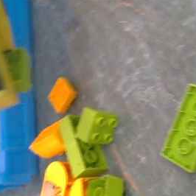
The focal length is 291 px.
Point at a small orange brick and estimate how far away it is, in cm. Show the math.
Position in the image: (62, 94)
Edges: (51, 105), (72, 84)
Span in pixels = √((72 − 51)² + (105 − 84)²) = 30 px
Physical span ≈ 3.7 cm
Depth = focal length × physical span ÷ span in pixels = 291 × 3.7 ÷ 30 = 35.9 cm
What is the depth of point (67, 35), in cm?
37.5
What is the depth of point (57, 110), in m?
0.348
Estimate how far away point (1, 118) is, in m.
0.350
